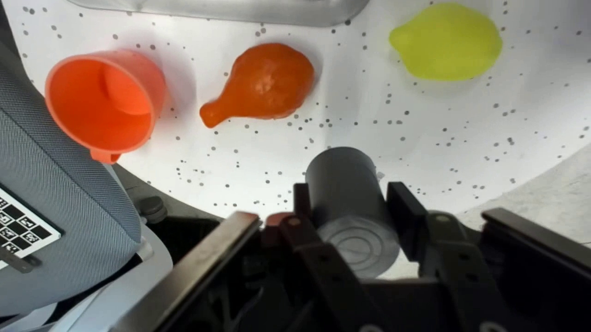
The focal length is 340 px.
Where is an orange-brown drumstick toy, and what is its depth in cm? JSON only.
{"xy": [268, 85], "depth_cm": 18.9}
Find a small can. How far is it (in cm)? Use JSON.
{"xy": [343, 184], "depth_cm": 16.2}
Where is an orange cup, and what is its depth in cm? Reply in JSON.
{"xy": [105, 99], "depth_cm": 22.0}
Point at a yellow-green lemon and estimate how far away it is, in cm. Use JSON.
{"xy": [450, 44], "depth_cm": 17.2}
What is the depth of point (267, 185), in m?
0.262
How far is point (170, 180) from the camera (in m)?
0.261
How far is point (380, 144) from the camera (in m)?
0.241
